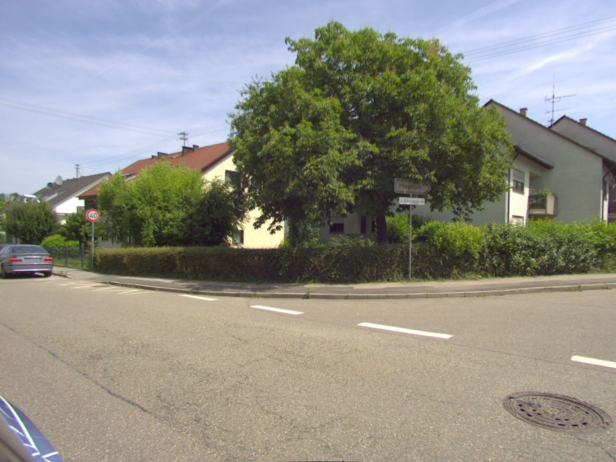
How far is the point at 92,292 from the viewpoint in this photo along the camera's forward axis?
11969mm

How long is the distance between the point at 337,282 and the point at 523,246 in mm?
6209

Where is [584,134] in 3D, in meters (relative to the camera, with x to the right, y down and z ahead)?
(23.31, -7.92, 31.39)

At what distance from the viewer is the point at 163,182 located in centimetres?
2691

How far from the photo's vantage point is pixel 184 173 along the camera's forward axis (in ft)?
93.2

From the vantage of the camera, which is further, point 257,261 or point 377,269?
point 257,261

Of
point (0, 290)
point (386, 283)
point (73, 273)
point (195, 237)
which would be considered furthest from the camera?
point (195, 237)

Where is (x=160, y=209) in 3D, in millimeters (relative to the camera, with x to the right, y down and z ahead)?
(-10336, -1457, 27486)

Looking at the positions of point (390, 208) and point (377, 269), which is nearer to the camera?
point (377, 269)

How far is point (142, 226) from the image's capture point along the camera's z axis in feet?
95.0

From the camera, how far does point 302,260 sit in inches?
474

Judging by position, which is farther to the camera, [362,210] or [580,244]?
[580,244]

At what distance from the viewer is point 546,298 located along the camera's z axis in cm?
904

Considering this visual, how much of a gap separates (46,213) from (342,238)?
98.2 ft

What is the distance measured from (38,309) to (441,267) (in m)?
10.5

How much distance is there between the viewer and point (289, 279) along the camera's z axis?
12214 mm

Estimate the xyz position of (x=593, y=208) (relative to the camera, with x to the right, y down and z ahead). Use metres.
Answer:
(18.77, -1.42, 24.49)

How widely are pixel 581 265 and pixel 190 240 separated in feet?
71.3

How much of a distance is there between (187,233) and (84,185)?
3490cm

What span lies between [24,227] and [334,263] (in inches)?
1468

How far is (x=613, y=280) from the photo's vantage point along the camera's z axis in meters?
11.3

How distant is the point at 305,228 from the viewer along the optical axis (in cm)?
2862

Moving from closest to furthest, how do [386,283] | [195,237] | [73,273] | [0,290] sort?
[386,283], [0,290], [73,273], [195,237]
